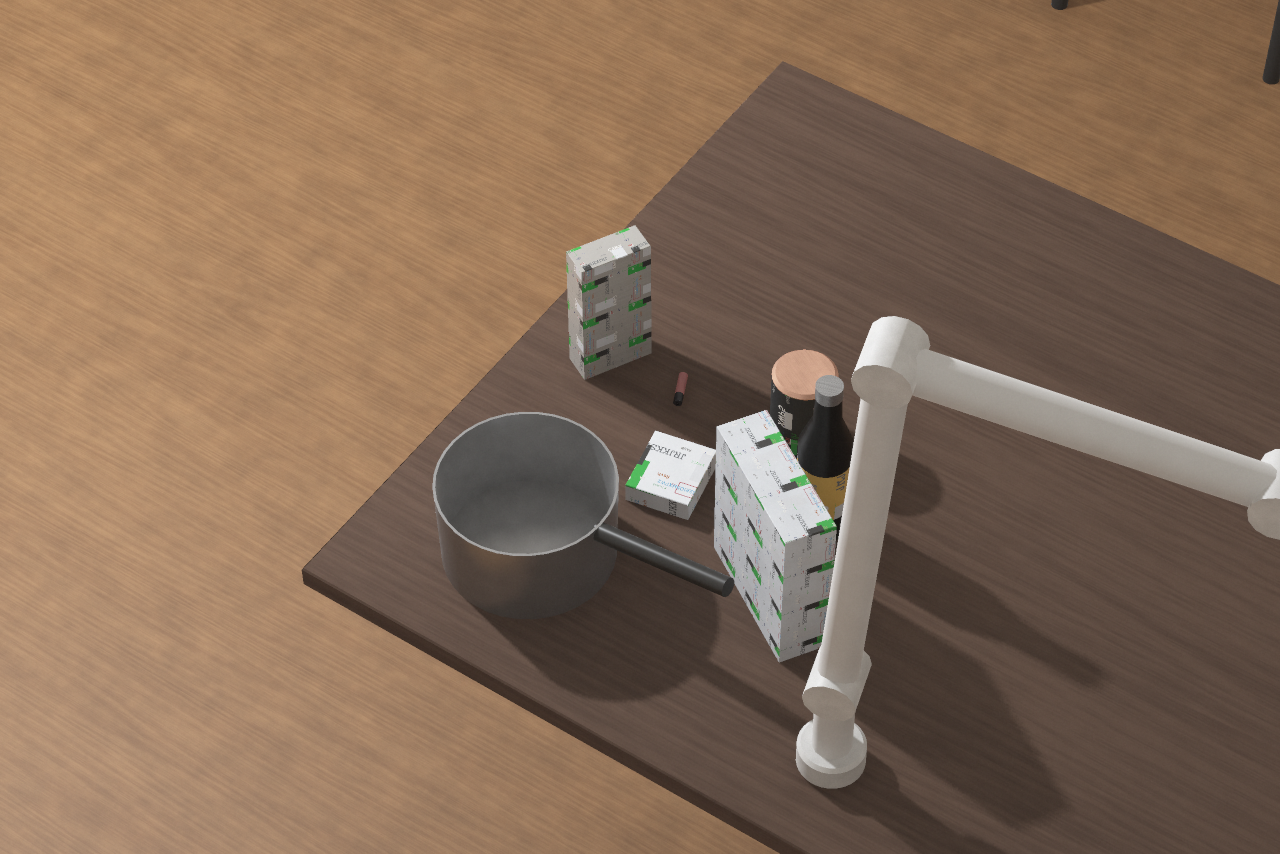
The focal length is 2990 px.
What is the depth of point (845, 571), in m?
2.824
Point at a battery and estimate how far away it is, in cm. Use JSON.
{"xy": [680, 389], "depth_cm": 342.4}
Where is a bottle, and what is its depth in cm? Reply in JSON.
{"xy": [827, 447], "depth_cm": 317.5}
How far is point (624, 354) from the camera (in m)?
3.450
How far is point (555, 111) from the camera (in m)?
4.889
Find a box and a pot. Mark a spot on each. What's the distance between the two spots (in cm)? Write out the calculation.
Box: at (671, 475), depth ~ 332.0 cm
Pot: at (538, 518), depth ~ 331.0 cm
Gap in the image plane ~ 15.5 cm
Depth gap = 332.0 - 331.0 = 1.0 cm
Total distance = sqrt(gap in the image plane**2 + depth gap**2) = sqrt(15.5**2 + 1.0**2) = 15.5 cm
